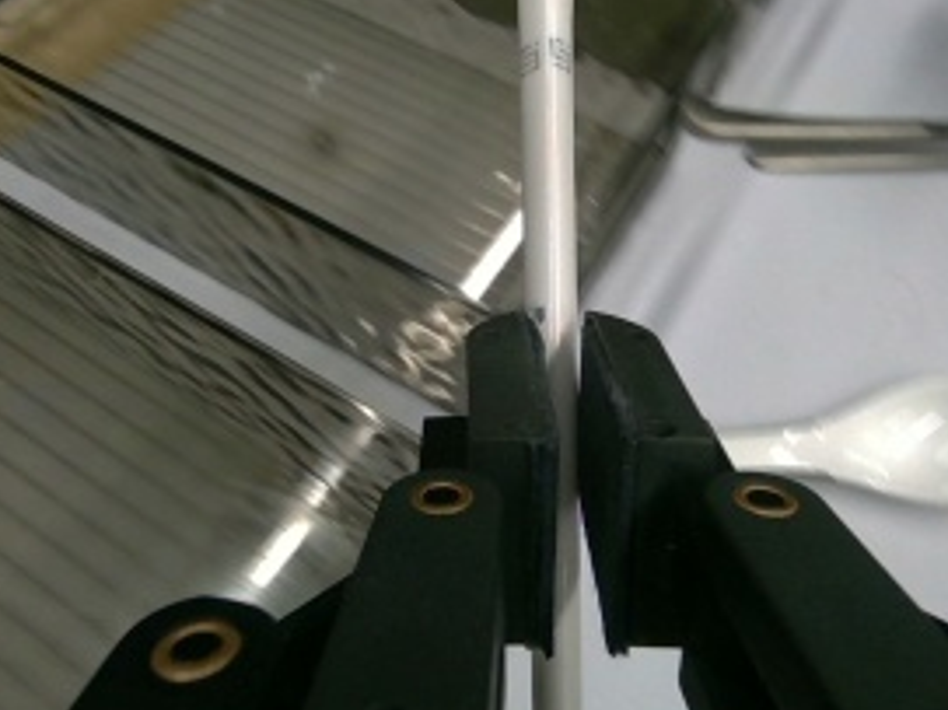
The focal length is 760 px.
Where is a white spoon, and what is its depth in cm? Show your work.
Location: (935, 442)
Opposite edges: (883, 389), (883, 491)
Apparent span = 491 - 389 = 102 px
Physical span ≈ 3.6 cm
Depth = focal length × physical span / apparent span = 760 × 3.6 / 102 = 26.8 cm
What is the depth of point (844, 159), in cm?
32.6
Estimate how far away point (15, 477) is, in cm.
24.0
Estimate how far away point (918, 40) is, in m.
0.37
